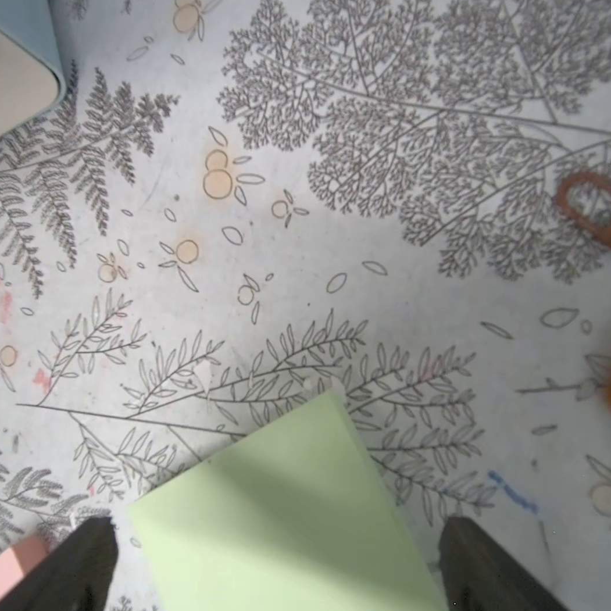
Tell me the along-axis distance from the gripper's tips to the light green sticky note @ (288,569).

9 millimetres.

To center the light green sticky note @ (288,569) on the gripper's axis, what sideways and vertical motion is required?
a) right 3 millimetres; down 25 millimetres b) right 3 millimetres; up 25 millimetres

a)

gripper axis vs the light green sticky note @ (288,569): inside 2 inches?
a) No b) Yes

b)

